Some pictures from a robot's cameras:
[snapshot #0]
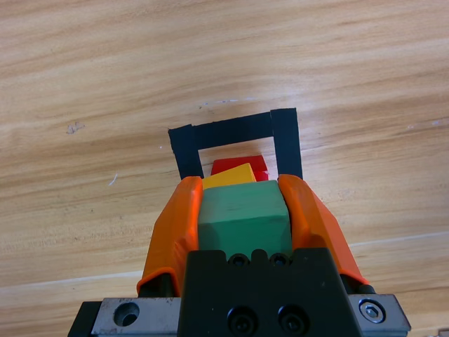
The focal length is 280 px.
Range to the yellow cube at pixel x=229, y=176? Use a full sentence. By my estimate, the yellow cube at pixel x=229, y=176 is 18.2 cm from the camera.
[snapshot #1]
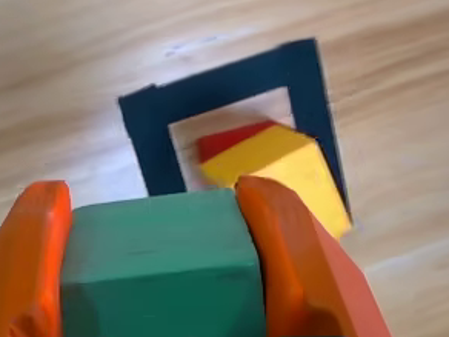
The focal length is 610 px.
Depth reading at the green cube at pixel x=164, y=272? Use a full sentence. In this image, the depth of the green cube at pixel x=164, y=272 is roughly 11.4 cm.
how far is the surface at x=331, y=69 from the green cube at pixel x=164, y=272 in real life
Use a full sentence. The Euclidean distance from the green cube at pixel x=164, y=272 to the surface at x=331, y=69 measures 22.5 cm.
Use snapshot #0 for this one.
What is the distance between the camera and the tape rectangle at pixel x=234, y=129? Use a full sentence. The distance from the camera to the tape rectangle at pixel x=234, y=129 is 22.2 cm.
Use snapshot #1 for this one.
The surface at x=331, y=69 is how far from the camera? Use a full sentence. The photo places the surface at x=331, y=69 at a depth of 31.8 cm.
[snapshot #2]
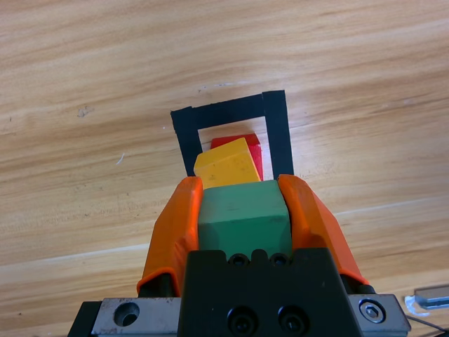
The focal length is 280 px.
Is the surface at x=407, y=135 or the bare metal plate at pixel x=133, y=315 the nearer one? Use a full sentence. Between the bare metal plate at pixel x=133, y=315 and the surface at x=407, y=135, the nearer to the camera turns out to be the bare metal plate at pixel x=133, y=315.
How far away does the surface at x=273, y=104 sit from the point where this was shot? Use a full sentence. From the lens, the surface at x=273, y=104 is about 24.5 cm away.
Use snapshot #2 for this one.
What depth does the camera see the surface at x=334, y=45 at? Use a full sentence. The surface at x=334, y=45 has a depth from the camera of 22.8 cm.
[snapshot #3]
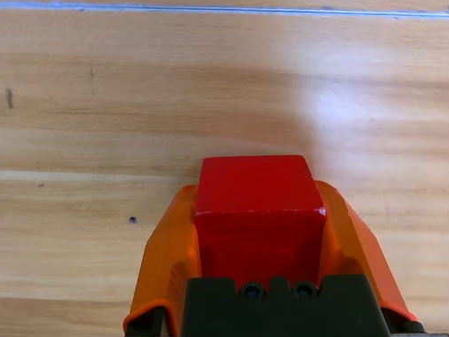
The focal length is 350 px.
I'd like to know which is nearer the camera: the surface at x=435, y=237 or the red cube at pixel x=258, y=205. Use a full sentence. Between the surface at x=435, y=237 and the red cube at pixel x=258, y=205, the lens is nearest to the red cube at pixel x=258, y=205.
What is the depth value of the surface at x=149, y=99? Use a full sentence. The distance between the lens and the surface at x=149, y=99 is 13.8 cm.
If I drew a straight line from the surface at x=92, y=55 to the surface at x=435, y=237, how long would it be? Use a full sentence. The distance of the surface at x=92, y=55 from the surface at x=435, y=237 is about 16.8 cm.
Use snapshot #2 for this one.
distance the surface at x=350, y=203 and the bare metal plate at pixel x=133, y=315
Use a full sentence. The straight-line distance between the surface at x=350, y=203 and the bare metal plate at pixel x=133, y=315 is 24.9 cm.
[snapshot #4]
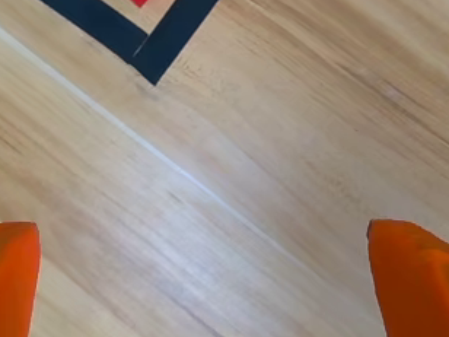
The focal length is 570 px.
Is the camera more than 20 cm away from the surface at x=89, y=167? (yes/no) Yes
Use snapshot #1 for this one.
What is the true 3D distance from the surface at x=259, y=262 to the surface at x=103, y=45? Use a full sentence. In the real scene, the surface at x=259, y=262 and the surface at x=103, y=45 are separated by 19.3 cm, point to point.
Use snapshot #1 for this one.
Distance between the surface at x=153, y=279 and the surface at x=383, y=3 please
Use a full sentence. distance from the surface at x=153, y=279 to the surface at x=383, y=3 is roughly 24.5 cm
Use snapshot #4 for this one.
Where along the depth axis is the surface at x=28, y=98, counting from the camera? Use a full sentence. The camera is separated from the surface at x=28, y=98 by 33.2 cm.
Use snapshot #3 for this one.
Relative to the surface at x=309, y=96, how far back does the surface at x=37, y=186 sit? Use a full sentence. With the surface at x=309, y=96 set to zero depth, the surface at x=37, y=186 sits at 2.4 cm.
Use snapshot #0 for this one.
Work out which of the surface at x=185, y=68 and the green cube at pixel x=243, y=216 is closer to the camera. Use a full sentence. Of the surface at x=185, y=68 and the green cube at pixel x=243, y=216, the one in front from the camera's view is the green cube at pixel x=243, y=216.
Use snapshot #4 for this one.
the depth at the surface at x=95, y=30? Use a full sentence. Looking through the camera, the surface at x=95, y=30 is about 32.8 cm away.
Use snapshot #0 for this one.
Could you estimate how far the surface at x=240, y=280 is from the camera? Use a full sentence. The camera is separated from the surface at x=240, y=280 by 7.4 cm.
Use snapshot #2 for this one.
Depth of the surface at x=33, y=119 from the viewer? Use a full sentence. The surface at x=33, y=119 has a depth from the camera of 25.3 cm.
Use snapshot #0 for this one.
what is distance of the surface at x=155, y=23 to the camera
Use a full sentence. The camera sees the surface at x=155, y=23 at a depth of 19.9 cm.
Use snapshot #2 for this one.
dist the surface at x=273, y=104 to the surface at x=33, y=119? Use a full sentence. The surface at x=33, y=119 lies at a distance from the surface at x=273, y=104 of about 22.0 cm.
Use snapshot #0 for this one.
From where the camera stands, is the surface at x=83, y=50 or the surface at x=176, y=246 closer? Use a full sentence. Of the surface at x=83, y=50 and the surface at x=176, y=246, nearest the camera position is the surface at x=176, y=246.
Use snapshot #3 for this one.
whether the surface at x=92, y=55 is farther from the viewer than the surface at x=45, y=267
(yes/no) No
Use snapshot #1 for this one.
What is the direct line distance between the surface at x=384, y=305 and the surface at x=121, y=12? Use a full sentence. Between the surface at x=384, y=305 and the surface at x=121, y=12, the distance is 21.8 cm.
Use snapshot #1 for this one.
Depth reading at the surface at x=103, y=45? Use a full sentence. The depth of the surface at x=103, y=45 is 28.3 cm.
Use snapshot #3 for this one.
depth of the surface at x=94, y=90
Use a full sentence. Relative to the camera, the surface at x=94, y=90 sits at a depth of 13.7 cm.
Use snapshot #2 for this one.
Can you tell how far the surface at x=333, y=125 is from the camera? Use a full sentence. In camera coordinates, the surface at x=333, y=125 has a depth of 25.0 cm.
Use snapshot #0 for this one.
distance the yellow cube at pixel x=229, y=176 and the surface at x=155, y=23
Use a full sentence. The yellow cube at pixel x=229, y=176 and the surface at x=155, y=23 are 12.4 cm apart.
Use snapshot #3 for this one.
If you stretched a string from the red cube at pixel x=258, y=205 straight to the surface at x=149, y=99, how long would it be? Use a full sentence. In the real scene, the red cube at pixel x=258, y=205 and the surface at x=149, y=99 are separated by 6.1 cm, point to point.
